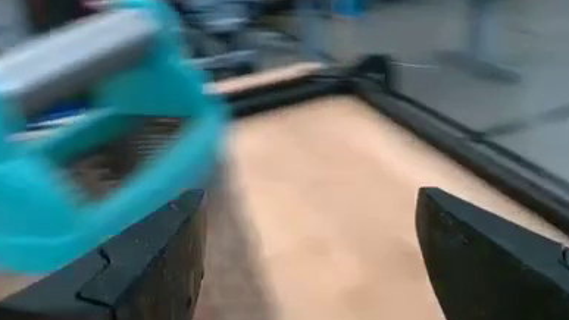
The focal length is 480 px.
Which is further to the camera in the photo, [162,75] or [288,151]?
[288,151]

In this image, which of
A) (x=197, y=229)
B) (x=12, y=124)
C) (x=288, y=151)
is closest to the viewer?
(x=197, y=229)

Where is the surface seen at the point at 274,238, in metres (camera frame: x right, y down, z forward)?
(-0.010, 0.070, 0.437)

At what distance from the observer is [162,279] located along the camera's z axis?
0.075 m

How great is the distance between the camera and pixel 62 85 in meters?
0.162

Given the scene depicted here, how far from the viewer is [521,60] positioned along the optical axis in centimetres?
308.2

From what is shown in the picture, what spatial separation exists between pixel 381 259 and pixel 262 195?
6.00 inches

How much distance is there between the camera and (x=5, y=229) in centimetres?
14.8

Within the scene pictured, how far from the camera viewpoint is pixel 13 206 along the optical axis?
0.144m

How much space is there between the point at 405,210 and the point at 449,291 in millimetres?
369

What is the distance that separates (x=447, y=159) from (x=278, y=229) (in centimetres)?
20.7

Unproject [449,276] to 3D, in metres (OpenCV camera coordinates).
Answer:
(0.031, 0.022, 0.094)

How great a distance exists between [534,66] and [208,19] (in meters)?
2.062

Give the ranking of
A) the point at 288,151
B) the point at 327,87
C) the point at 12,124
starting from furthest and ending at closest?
1. the point at 327,87
2. the point at 288,151
3. the point at 12,124

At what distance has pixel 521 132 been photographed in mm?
2263

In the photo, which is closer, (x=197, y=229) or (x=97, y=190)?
(x=197, y=229)

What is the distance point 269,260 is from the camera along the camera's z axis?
41.2 cm

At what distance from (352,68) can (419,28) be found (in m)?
3.602

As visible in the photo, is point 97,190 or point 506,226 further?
point 97,190

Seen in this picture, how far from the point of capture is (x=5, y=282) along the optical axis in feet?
0.519

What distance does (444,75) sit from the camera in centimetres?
301.8

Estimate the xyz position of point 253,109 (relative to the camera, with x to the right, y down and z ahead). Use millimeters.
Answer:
(-46, -75, 695)

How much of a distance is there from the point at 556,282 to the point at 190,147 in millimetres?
150
